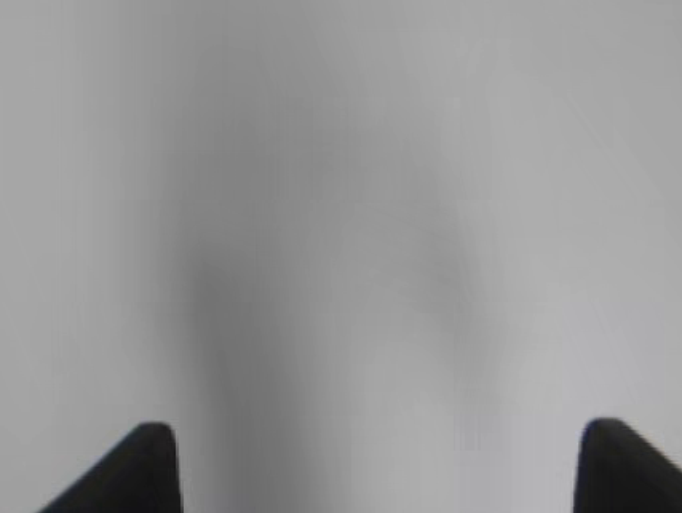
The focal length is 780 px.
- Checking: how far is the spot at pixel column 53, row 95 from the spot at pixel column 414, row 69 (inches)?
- about 6.2 inches
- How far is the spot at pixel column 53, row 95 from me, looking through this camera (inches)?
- about 13.7 inches
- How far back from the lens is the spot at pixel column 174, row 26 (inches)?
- about 13.4 inches
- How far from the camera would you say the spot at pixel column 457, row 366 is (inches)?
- about 12.6 inches
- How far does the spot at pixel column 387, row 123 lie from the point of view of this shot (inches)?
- about 12.9 inches
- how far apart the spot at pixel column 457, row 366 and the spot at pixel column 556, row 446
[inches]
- about 2.0 inches
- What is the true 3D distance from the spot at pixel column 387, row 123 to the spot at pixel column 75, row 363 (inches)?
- about 6.7 inches
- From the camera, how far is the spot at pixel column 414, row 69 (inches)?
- about 12.8 inches
